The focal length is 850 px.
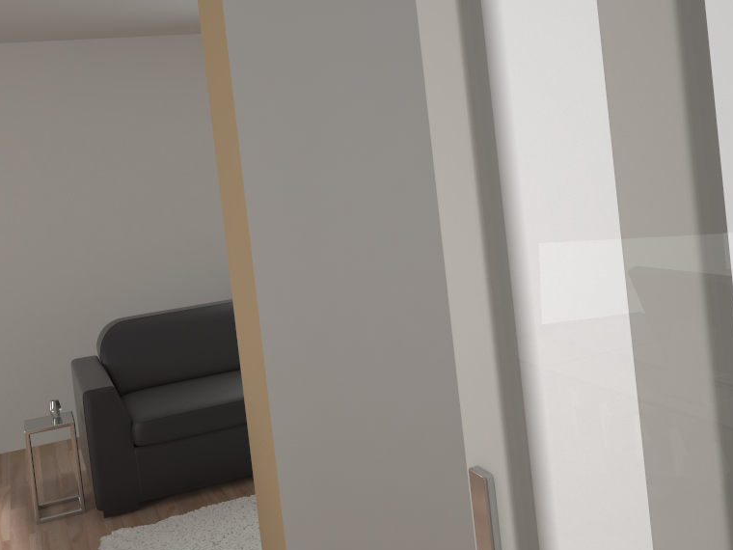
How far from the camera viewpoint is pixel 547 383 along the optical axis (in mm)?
1152

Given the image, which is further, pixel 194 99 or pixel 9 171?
pixel 194 99

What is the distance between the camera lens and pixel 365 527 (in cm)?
216

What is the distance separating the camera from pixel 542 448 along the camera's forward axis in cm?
119

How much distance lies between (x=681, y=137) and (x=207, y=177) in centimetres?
530

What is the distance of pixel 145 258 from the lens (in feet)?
19.1

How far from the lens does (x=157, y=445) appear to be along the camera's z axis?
4332 mm

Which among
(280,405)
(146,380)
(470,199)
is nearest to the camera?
(470,199)

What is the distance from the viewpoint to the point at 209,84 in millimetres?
2135

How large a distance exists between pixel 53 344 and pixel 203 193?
1.41 meters

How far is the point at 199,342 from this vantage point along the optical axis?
499 cm

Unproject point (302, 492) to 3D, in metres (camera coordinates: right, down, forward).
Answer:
(-0.15, 0.51, 2.08)

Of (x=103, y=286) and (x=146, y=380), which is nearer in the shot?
(x=146, y=380)

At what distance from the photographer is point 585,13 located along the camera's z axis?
946mm

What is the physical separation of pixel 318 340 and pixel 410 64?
0.72m

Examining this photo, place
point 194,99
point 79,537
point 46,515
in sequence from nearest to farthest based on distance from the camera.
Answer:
point 79,537
point 46,515
point 194,99

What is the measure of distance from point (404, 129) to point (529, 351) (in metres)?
1.05

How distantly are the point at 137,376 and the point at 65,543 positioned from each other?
1.02m

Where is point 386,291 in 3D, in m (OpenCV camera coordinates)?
(0.05, 0.04, 2.13)

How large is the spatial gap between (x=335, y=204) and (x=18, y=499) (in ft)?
11.5

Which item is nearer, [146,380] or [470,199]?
[470,199]

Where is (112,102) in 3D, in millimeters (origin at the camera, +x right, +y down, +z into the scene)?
(-1720, -1162, 5629)

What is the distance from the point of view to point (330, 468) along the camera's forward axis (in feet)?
6.91
